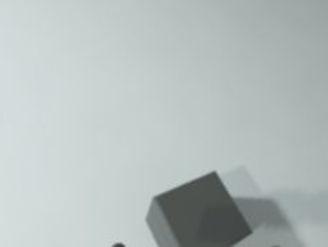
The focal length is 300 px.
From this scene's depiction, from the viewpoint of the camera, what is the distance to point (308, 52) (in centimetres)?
45.0

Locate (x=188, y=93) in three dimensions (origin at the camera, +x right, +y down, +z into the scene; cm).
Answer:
(3.2, -3.4, 36.1)

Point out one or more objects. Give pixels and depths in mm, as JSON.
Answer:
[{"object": "block", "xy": [195, 223], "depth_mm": 211}]

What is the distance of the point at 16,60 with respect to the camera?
347mm

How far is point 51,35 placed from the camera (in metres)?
0.378

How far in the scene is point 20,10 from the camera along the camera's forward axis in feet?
1.291

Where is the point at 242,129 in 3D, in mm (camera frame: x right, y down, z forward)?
(93, 8, 341)

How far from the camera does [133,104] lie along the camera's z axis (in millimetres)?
338

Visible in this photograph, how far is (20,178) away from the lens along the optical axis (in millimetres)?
272

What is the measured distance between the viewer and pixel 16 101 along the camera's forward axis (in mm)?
318

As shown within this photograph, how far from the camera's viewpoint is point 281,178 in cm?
31.1
